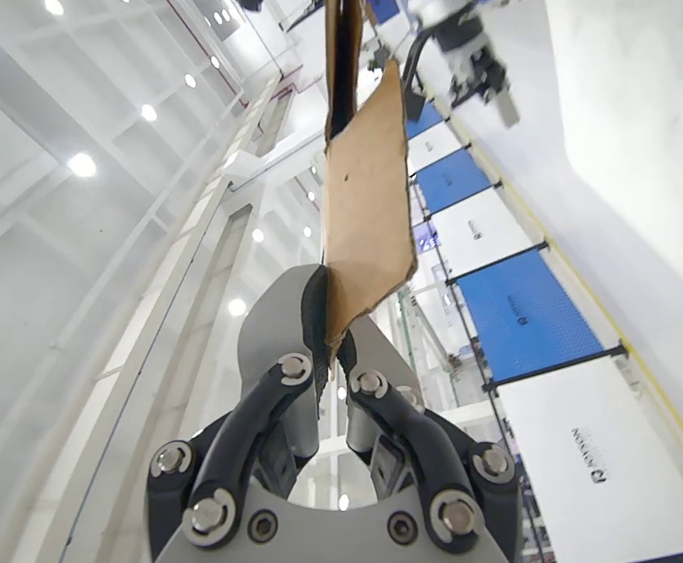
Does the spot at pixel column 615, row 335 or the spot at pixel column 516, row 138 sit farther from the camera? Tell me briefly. The spot at pixel column 516, row 138 is farther.
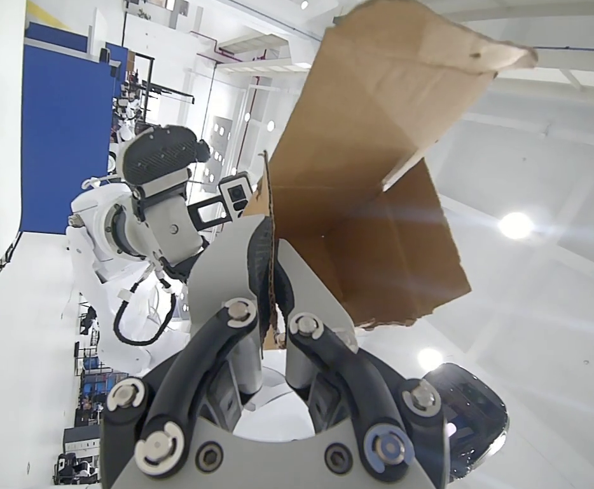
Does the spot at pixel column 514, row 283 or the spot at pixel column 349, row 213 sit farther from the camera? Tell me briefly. The spot at pixel column 514, row 283 is farther.
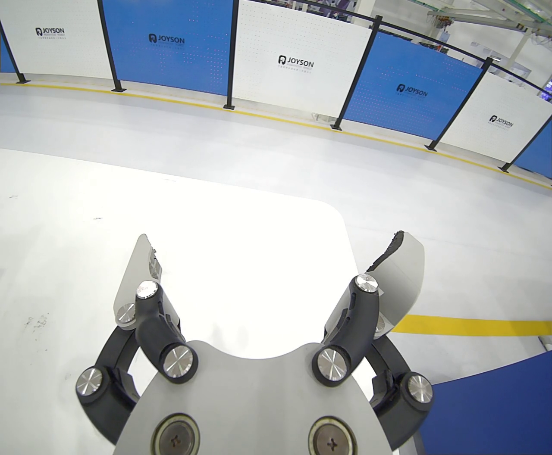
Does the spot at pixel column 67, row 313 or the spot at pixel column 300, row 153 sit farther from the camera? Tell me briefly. The spot at pixel column 300, row 153 is farther.
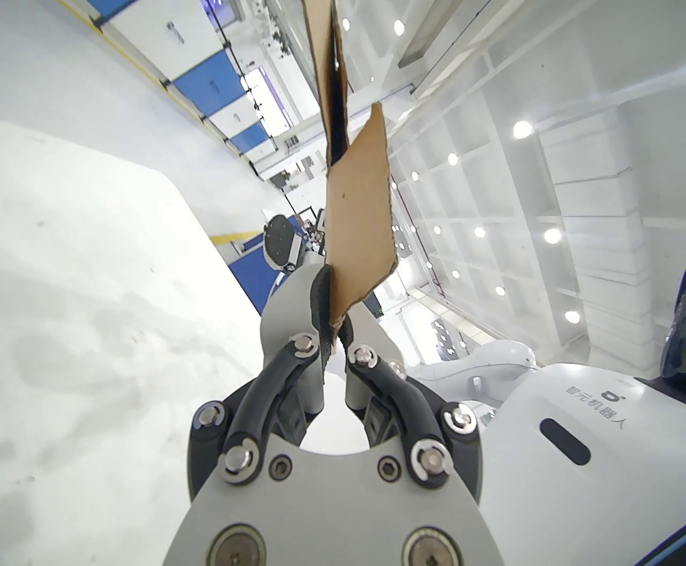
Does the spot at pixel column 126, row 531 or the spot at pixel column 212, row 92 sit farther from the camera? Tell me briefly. The spot at pixel column 212, row 92 is farther.
